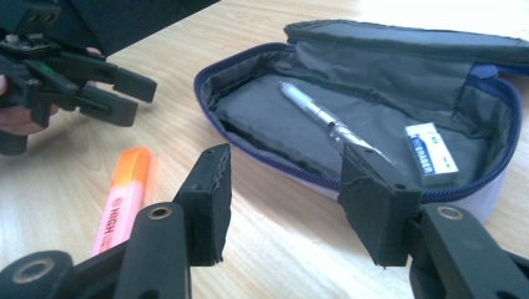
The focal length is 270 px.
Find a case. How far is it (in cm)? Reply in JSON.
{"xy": [396, 77], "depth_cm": 21.7}
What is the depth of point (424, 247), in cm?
6.6
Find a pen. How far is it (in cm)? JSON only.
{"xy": [341, 133], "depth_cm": 19.5}
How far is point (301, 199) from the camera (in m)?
0.180
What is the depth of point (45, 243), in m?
0.196
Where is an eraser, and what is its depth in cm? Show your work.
Position in the image: (438, 167)
Opposite edges: (415, 159), (447, 149)
Size in the image = √((447 - 415)² + (159 - 149)²) = 34 px
Actual size ≈ 1.9 cm
Depth = focal length × actual size / size in the image = 270 × 1.9 / 34 = 15.1 cm
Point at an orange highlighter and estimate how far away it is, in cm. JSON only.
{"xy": [129, 181], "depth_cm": 20.5}
